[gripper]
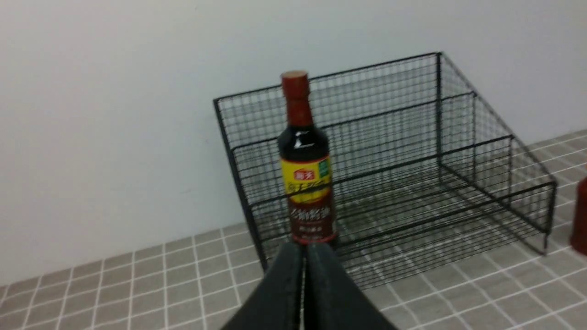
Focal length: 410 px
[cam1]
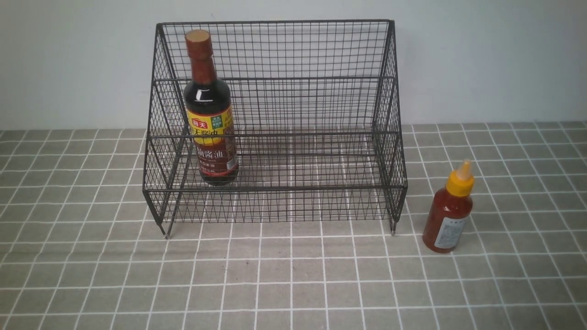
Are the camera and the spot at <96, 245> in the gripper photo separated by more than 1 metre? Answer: no
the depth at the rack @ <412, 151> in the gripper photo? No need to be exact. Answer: 0.76 metres
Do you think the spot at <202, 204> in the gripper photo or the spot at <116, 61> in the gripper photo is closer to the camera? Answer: the spot at <116, 61> in the gripper photo
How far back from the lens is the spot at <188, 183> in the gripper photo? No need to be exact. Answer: 0.66 metres
